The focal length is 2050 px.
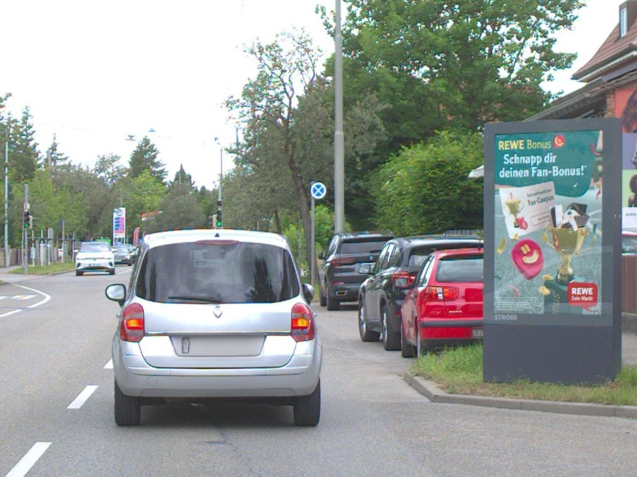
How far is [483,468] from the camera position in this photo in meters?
13.6

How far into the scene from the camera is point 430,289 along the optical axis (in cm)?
2628

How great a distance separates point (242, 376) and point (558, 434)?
2642mm

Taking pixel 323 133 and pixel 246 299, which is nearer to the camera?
pixel 246 299

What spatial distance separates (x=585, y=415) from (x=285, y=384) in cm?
364

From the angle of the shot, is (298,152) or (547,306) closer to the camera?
(547,306)

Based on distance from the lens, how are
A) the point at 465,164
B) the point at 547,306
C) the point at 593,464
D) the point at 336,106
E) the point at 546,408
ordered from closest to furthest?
the point at 593,464 → the point at 546,408 → the point at 547,306 → the point at 465,164 → the point at 336,106

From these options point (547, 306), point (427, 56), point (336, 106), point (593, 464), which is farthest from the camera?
point (427, 56)

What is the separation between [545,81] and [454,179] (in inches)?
410

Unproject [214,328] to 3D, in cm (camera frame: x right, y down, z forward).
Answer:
(-78, 67, 1533)

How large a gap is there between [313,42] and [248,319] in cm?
4696

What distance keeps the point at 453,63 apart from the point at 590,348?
45609 millimetres

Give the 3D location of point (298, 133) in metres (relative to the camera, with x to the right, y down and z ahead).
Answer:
(-0.59, -3.05, 59.97)

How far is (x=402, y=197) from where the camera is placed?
60639mm

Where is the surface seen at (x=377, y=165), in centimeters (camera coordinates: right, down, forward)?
(198, -243, 6869)

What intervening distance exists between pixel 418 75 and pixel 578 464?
51.6 meters

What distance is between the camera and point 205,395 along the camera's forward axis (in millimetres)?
15299

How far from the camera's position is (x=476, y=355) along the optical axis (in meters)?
21.5

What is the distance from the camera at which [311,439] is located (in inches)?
605

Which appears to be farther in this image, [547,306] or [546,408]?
[547,306]

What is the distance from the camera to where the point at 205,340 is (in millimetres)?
15303

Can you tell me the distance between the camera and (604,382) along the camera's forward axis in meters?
19.1

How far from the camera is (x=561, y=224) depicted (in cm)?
1944
